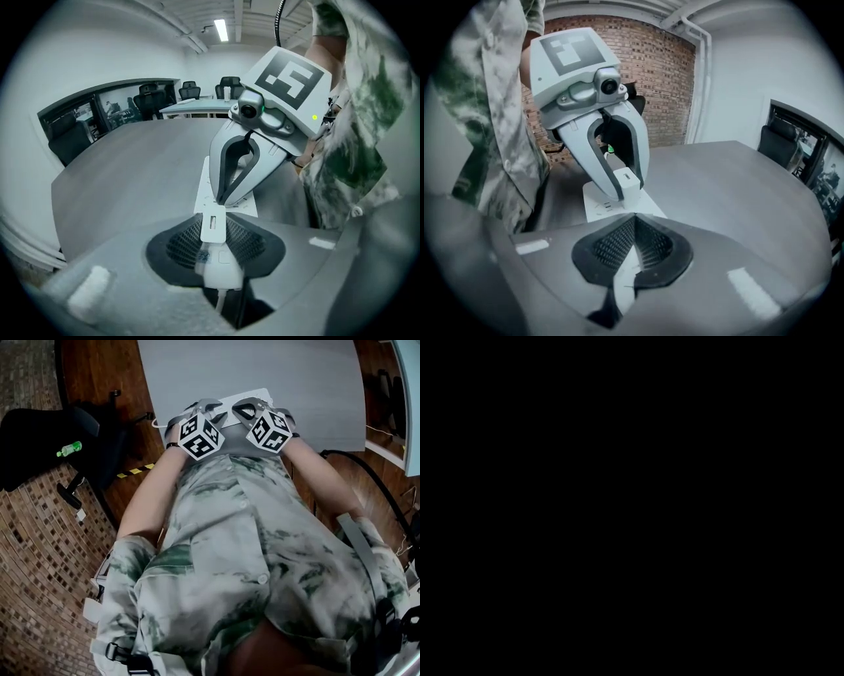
Which is the more faraway one, the charger near (626, 178) or the spot at (676, 108)?
The spot at (676, 108) is the more distant one.
what depth is the spot at (627, 200) at
Give it in millimeters.
About 114 millimeters.
hey which is further back, the spot at (706, 223) or the spot at (580, 179)
It's the spot at (580, 179).
Judging from the image, how far is the charger near (626, 178) from the spot at (580, 179)? Give it in millimeters.
Just about 145 millimeters.
Can you see whether the spot at (674, 155) or the spot at (627, 105) is farther from the camera?
That would be the spot at (674, 155).
Give the depth of the spot at (646, 99) relative to the camera. Give it in millimeters.
It's 1259 millimeters away.
